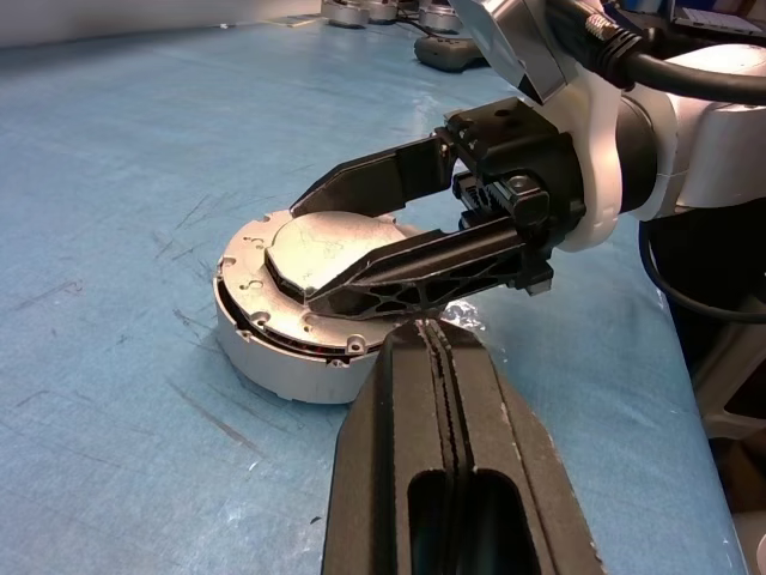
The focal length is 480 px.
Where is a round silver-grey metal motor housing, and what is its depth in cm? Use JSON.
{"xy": [312, 358], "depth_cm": 16.1}
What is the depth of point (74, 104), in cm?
40.5
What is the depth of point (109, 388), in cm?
17.9
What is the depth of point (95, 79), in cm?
46.1
